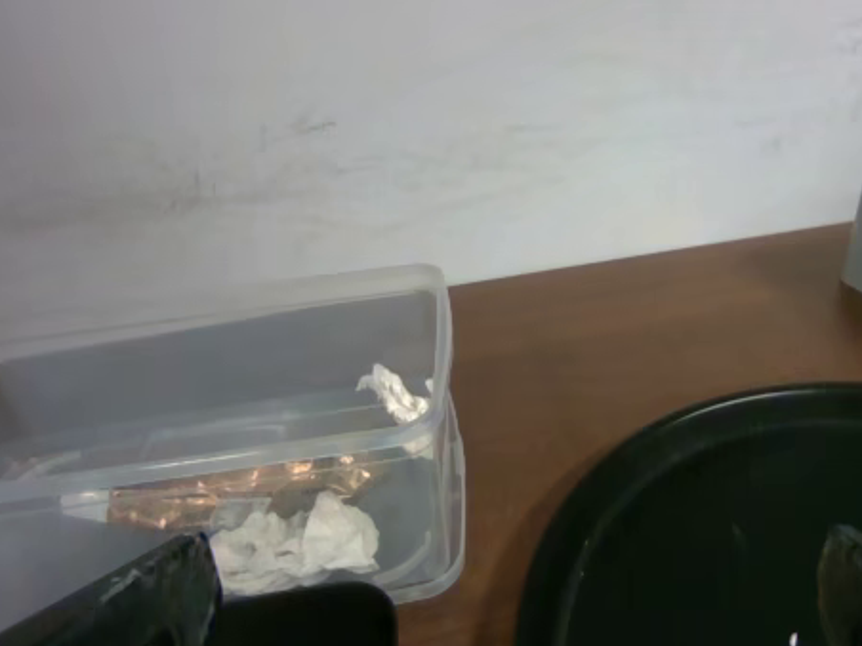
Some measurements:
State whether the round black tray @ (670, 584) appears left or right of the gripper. right
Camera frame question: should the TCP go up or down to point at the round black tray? down
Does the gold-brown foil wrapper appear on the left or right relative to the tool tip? left
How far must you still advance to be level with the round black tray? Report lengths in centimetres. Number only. 14.3
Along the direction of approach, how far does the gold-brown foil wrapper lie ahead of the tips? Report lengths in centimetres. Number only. 18.9
